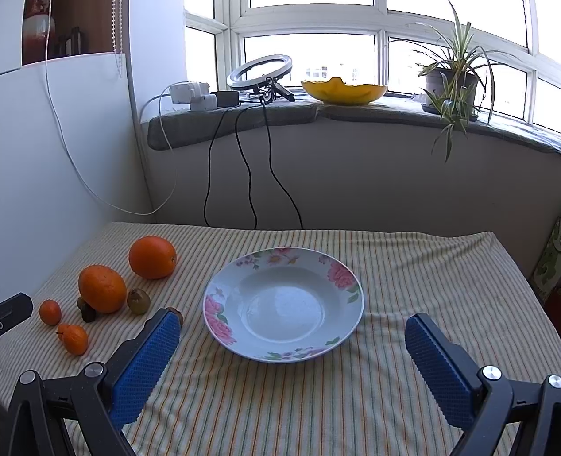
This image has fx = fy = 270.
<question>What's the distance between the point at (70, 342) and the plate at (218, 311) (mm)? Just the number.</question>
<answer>198</answer>
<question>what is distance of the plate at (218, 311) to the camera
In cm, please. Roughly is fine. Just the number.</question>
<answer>29</answer>
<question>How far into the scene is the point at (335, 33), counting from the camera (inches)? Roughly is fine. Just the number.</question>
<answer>41</answer>
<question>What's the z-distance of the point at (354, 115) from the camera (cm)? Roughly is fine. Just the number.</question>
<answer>51</answer>
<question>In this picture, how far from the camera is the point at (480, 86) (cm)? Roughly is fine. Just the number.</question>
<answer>40</answer>
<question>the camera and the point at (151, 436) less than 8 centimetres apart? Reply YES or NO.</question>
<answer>NO</answer>
